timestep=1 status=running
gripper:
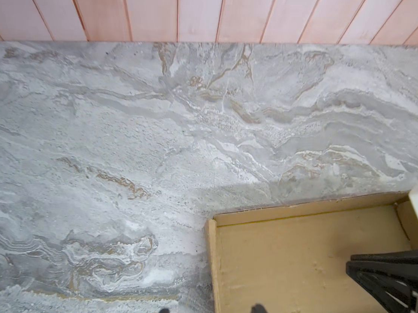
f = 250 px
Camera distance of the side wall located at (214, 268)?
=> The depth is 24.5cm.
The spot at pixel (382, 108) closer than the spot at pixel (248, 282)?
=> No
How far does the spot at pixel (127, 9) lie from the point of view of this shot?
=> About 37.4cm.
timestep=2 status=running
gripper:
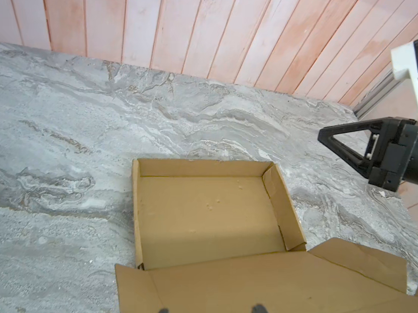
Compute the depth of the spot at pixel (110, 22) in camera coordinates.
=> The depth is 53.0cm.
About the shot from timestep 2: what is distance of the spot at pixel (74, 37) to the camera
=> Maybe 53.7cm.
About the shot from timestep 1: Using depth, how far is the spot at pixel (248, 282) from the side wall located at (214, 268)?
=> The distance is about 6.9cm.
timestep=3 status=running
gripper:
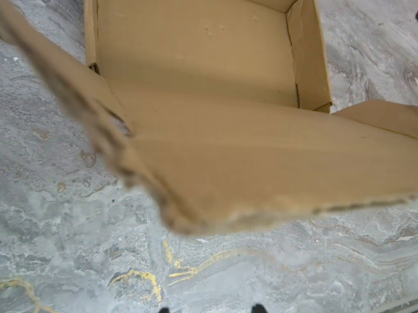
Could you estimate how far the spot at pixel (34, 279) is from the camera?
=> Close to 20.4cm.
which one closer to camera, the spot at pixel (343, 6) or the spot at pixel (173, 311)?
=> The nearer one is the spot at pixel (173, 311).
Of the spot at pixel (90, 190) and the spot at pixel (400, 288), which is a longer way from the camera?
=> The spot at pixel (400, 288) is the farther one.
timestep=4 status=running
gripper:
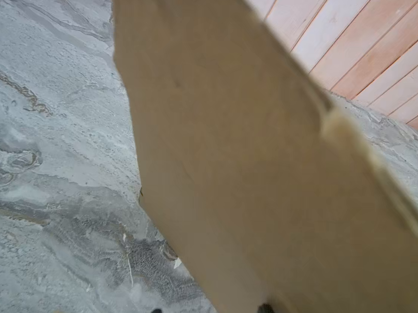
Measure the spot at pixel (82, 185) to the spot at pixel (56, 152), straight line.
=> Straight line: 4.5cm.
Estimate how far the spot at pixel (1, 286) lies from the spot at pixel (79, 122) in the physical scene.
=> approx 16.8cm
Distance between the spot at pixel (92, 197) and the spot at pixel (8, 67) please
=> ~17.3cm
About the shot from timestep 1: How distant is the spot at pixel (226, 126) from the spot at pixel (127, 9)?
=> Roughly 20.9cm.
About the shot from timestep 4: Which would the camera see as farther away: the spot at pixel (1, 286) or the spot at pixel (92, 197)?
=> The spot at pixel (92, 197) is farther.
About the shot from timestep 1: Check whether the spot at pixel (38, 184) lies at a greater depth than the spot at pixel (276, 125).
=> No
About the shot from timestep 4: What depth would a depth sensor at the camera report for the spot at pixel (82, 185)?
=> It's 26.6cm away.
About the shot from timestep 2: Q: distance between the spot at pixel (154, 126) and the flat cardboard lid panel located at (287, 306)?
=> My estimate is 39.2cm.
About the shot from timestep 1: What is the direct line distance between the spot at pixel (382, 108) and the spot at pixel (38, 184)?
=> Straight line: 51.4cm.
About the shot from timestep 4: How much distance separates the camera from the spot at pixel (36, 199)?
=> Roughly 24.4cm.
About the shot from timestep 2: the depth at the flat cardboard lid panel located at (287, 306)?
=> Looks like 23.8cm.
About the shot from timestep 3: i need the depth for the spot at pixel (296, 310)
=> Around 30.6cm.
